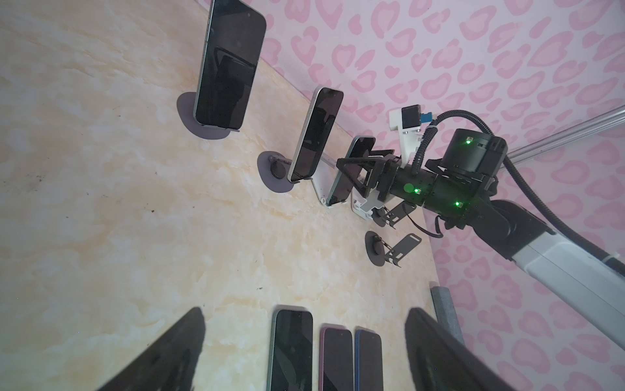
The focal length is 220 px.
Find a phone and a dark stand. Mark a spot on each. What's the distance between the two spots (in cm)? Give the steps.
Phone: pixel (237, 26), depth ≈ 26.8 cm
Dark stand: pixel (374, 243), depth ≈ 55.2 cm
Difference in the image plane ≈ 40.2 cm
Depth difference = 55.2 − 26.8 = 28.4 cm
Total distance = √(difference in the image plane² + depth difference²) = √(40.2² + 28.4²) = 49.2 cm
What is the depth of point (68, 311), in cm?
19.4
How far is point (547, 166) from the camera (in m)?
0.673
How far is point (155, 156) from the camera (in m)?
0.288
